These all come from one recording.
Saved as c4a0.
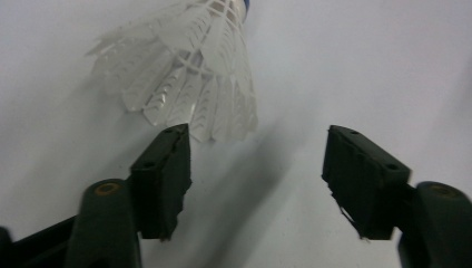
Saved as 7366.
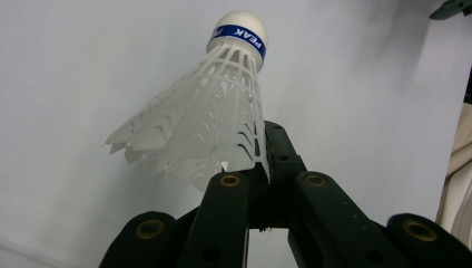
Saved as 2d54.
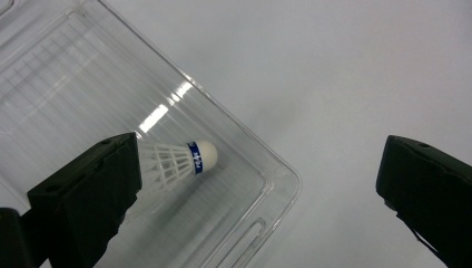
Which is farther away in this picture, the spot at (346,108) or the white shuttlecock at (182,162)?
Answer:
The spot at (346,108).
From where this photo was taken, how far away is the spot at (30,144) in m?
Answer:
About 0.205 metres.
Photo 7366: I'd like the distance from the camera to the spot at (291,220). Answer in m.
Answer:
About 0.082 metres.
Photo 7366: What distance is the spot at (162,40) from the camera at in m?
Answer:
About 0.243 metres.
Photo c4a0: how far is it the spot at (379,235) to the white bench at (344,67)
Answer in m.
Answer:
About 0.095 metres.
